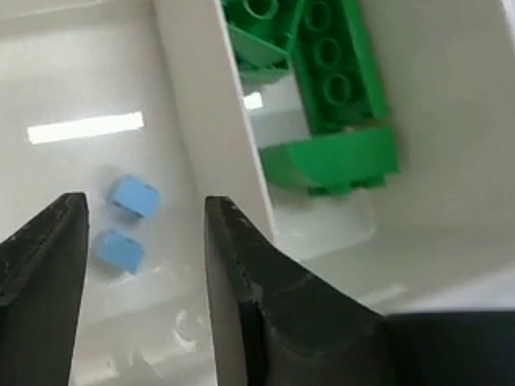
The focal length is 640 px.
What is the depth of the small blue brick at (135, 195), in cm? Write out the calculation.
Actual span ≈ 1.8 cm
Edges: (114, 185), (158, 207)
Apparent span = sqrt((158 - 114)^2 + (207 - 185)^2) = 49 px
Depth = focal length * actual span / apparent span = 640 * 1.8 / 49 = 23.5 cm
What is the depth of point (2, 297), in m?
0.086
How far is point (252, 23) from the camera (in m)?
0.230
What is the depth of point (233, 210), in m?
0.132
